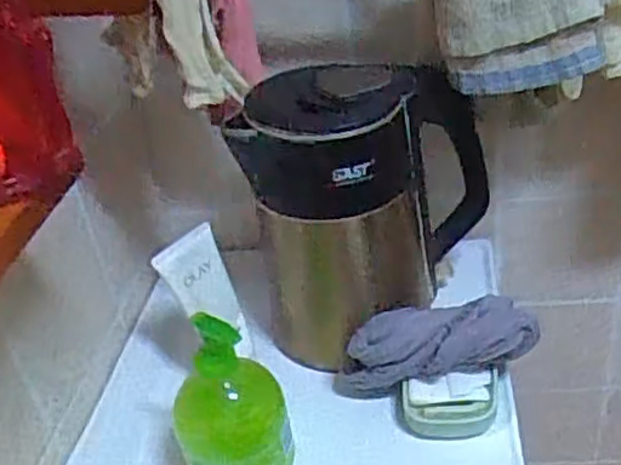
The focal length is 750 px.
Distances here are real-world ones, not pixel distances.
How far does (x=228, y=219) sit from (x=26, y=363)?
1.030 feet

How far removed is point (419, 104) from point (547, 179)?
0.23 meters

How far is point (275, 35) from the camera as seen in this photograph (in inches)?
29.63

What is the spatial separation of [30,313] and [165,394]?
0.525 ft

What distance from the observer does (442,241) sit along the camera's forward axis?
71.3 centimetres

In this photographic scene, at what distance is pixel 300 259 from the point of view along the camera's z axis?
684 millimetres

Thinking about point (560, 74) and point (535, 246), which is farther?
point (535, 246)

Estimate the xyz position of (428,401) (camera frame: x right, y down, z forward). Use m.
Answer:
(0.101, 0.144, 0.623)

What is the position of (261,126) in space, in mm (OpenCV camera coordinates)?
(-35, -80, 590)

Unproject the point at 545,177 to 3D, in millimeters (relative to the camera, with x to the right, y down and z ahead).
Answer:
(247, -59, 761)

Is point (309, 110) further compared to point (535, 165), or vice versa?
point (535, 165)

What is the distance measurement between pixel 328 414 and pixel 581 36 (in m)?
0.38

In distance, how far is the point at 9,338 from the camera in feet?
1.82

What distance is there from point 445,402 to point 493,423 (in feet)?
0.14

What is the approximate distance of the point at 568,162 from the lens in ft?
2.47

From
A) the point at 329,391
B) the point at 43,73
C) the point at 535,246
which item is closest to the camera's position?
the point at 43,73

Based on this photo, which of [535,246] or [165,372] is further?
[535,246]

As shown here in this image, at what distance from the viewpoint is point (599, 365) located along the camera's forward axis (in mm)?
897

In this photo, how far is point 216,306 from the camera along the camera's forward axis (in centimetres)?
66.8

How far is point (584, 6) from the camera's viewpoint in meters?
0.54

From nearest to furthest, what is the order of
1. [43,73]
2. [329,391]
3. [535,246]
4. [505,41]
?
1. [43,73]
2. [505,41]
3. [329,391]
4. [535,246]

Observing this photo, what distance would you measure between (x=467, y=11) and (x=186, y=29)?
0.20 meters

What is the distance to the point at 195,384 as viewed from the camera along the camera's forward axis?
552 mm
